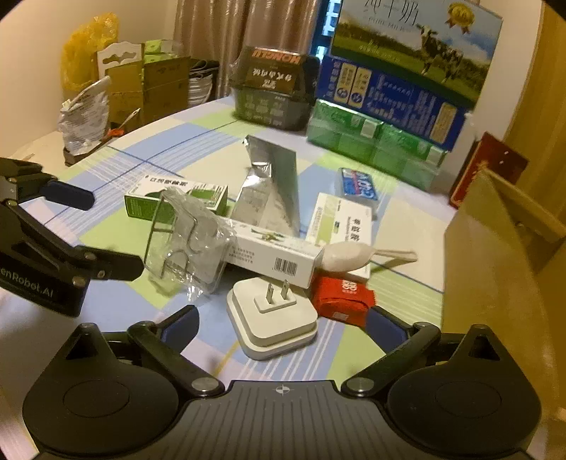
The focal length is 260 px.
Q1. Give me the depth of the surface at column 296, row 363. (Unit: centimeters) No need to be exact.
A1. 19 cm

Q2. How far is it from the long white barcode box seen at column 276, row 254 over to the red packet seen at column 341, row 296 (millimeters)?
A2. 70 mm

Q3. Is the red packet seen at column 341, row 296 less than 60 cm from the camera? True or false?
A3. True

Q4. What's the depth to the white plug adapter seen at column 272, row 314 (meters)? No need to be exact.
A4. 0.19 m

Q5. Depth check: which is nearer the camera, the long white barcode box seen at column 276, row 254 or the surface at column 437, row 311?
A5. The long white barcode box seen at column 276, row 254

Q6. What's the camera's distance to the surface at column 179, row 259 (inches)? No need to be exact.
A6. 8 in

